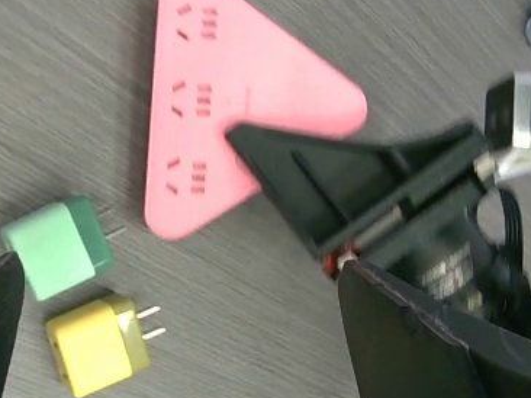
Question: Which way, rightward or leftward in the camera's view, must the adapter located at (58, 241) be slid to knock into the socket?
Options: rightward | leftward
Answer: rightward

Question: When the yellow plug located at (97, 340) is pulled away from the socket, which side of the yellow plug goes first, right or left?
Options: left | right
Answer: left

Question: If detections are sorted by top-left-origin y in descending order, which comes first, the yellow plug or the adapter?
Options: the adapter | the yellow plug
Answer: the yellow plug

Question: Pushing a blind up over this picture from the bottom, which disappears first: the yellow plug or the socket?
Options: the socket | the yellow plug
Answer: the yellow plug

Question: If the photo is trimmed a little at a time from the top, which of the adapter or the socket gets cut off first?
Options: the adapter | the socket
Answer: the socket

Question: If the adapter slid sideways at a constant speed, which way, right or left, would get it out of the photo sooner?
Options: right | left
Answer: left

